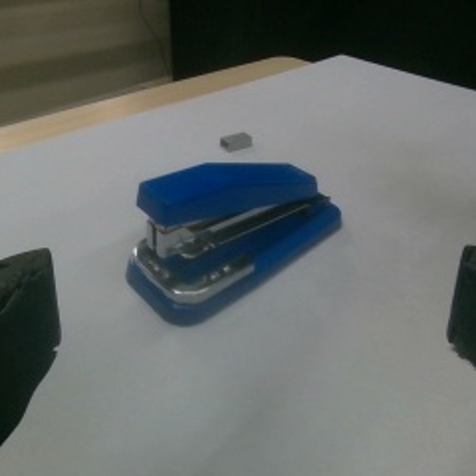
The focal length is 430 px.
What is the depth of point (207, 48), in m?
1.381
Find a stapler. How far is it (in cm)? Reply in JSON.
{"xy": [240, 215], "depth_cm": 23.0}
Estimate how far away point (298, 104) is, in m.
0.439
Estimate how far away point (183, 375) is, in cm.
18.7
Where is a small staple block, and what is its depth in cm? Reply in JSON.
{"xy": [235, 143], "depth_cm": 35.3}
